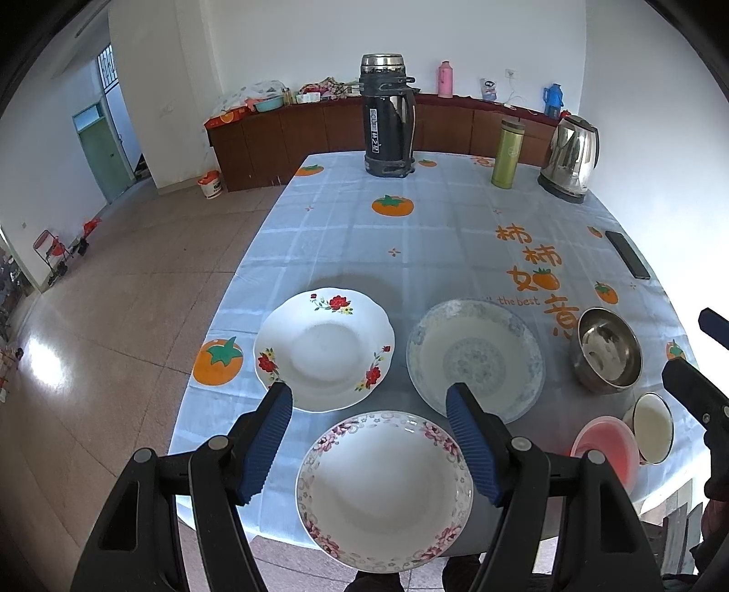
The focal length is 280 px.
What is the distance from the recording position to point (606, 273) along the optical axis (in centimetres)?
42.2

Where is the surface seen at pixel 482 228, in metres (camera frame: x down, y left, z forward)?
(-0.171, -0.231, 0.509)

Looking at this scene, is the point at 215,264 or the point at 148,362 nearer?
the point at 148,362

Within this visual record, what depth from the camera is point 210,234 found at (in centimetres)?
207.1

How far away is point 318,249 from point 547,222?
1.688 feet

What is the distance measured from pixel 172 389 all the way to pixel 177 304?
2.148ft

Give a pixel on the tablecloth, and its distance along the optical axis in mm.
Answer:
(410, 237), 499 mm

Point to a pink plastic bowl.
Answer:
(613, 436)

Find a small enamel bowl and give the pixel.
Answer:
(653, 427)

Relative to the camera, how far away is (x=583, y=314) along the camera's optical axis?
29.7cm

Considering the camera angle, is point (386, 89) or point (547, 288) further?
point (386, 89)

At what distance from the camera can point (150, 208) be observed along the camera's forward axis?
2.756m

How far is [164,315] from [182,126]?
241.4 cm

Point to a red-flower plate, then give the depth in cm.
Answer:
(324, 349), 36.4 cm

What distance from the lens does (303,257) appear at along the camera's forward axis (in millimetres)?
484

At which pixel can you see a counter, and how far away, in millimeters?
(319, 127), 1984 millimeters

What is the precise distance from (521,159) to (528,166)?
169.9 cm

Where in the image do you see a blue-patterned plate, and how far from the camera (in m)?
(475, 359), 0.334 m

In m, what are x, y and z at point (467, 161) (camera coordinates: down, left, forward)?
(-0.465, -0.307, 0.728)

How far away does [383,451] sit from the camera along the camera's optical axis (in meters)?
0.275

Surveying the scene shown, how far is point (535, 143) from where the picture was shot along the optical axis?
177.1 cm

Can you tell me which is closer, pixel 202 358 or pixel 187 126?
pixel 202 358

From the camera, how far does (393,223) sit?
1.733 ft
